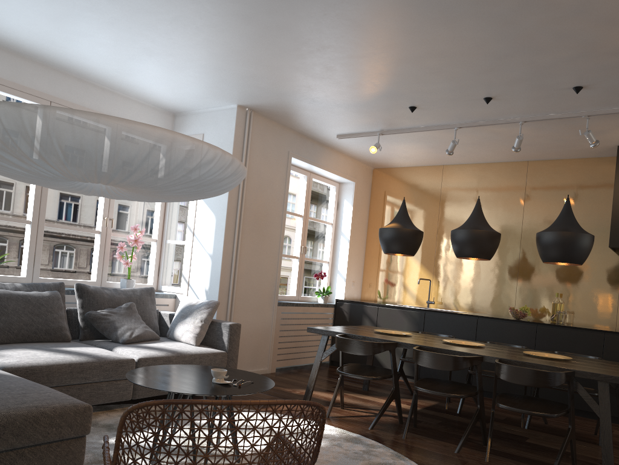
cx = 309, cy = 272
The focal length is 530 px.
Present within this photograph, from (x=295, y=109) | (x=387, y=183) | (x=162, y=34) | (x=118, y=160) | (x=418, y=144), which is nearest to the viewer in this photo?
(x=118, y=160)

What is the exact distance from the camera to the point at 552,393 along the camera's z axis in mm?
5489

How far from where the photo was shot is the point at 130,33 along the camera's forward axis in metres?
3.97

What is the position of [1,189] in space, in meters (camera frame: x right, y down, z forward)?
(-27.46, -7.44, 47.66)

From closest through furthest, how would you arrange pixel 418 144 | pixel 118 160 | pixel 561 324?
pixel 118 160
pixel 561 324
pixel 418 144

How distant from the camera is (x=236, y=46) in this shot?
13.2 ft

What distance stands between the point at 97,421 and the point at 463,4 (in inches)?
138

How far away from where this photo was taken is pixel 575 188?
6.15m

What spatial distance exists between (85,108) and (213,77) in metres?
1.35

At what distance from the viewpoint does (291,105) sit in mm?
5259

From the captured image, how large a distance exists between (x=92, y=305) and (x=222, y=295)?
4.25ft

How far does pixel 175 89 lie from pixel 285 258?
4672 cm

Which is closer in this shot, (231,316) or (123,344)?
(123,344)

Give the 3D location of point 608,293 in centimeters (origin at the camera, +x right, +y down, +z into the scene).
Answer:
(329, 23, 588)

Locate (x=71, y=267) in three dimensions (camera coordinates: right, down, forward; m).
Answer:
(-22.13, -0.45, 49.60)

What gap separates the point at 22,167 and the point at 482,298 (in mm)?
5592

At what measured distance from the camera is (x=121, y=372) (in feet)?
12.6

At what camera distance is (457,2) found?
3.11 m

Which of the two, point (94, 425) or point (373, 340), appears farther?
point (373, 340)

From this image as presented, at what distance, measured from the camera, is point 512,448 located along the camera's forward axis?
3.97m

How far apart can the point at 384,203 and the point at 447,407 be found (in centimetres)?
336

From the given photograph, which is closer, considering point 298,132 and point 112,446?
point 112,446

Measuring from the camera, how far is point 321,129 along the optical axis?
235 inches
